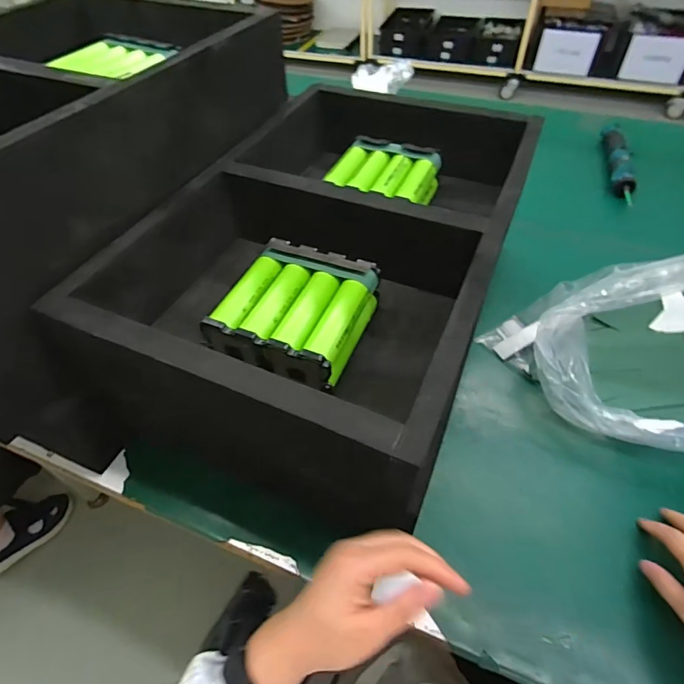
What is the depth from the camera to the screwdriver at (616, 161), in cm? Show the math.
Edge pixels: (611, 125), (627, 205)
Real span across the line of sight ~ 17.3 cm
Span in the image = sqrt((627 - 611)**2 + (205 - 125)**2) = 82 px
Focal length ~ 440 px
Distance from the camera = focal length * real span / span in the image = 440 * 17.3 / 82 = 92.8 cm
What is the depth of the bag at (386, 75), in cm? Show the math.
Edge pixels: (350, 77), (412, 77)
Real span across the line of sight ~ 16.2 cm
Span in the image = 412 - 350 = 62 px
Distance from the camera = focal length * real span / span in the image = 440 * 16.2 / 62 = 115.0 cm
